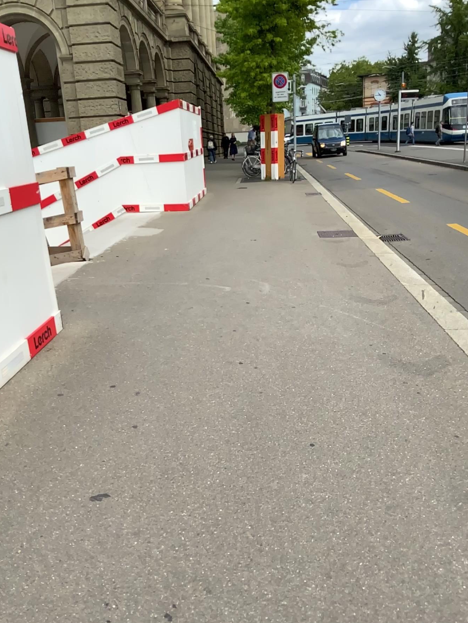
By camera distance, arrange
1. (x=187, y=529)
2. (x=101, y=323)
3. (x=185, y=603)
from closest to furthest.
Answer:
(x=185, y=603) < (x=187, y=529) < (x=101, y=323)

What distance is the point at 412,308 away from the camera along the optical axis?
15.0 feet

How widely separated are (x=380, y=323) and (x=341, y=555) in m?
2.51

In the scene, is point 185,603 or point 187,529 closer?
point 185,603

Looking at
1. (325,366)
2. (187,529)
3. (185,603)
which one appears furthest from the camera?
(325,366)

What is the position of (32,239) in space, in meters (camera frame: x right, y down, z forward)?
(-1.40, -0.50, 3.88)

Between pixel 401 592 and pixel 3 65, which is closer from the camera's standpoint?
pixel 401 592

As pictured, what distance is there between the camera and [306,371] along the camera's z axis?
342 centimetres

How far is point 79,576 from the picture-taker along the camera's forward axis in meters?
1.87

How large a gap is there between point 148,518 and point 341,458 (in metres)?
0.90

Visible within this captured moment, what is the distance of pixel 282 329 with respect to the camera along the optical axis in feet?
13.6

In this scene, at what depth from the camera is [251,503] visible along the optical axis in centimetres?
222

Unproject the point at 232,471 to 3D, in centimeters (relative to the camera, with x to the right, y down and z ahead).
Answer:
(0, 70, 244)

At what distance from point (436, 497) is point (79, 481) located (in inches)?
58.1

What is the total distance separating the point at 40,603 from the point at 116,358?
6.67ft

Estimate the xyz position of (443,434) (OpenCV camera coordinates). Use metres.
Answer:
(1.01, 0.59, 2.67)

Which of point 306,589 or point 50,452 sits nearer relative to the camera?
point 306,589

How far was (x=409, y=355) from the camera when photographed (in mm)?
3633

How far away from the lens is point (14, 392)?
326 cm

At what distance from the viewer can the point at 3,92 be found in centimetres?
354

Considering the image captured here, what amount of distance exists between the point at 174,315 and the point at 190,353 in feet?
2.69

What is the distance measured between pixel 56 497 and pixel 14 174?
2.27m

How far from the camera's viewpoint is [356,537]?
6.62ft
